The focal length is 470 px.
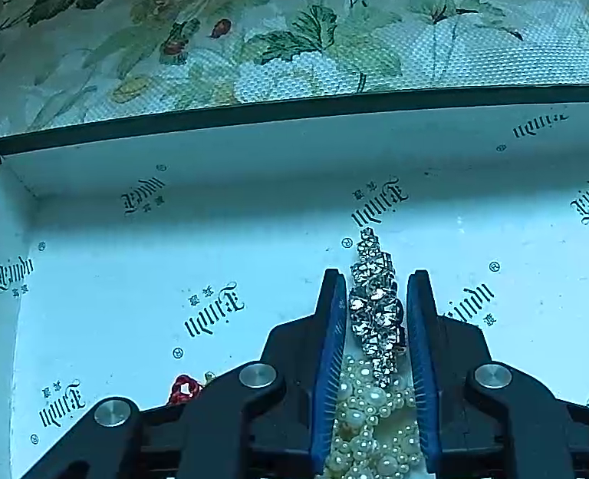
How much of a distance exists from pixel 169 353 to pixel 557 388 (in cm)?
10.9

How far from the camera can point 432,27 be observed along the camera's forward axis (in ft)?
0.580

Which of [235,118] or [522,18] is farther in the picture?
[522,18]

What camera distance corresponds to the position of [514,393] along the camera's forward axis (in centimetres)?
7.2

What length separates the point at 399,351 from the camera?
0.392 ft

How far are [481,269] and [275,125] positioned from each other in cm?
7.2

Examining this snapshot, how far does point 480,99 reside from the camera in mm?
119

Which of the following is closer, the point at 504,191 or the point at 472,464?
the point at 472,464

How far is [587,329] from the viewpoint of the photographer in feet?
0.385

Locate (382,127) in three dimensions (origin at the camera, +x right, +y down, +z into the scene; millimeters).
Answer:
(24, -31, 126)

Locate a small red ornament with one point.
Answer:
[185,389]

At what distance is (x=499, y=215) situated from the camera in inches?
5.35

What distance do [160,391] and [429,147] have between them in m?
0.106

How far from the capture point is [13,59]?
231 mm

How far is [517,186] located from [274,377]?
0.101m

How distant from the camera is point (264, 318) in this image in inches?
5.24

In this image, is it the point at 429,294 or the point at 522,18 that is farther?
the point at 522,18

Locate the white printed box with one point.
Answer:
(253, 134)

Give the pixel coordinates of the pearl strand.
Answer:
(364,450)

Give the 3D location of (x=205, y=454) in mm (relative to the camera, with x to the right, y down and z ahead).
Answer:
(-15, 33, 67)
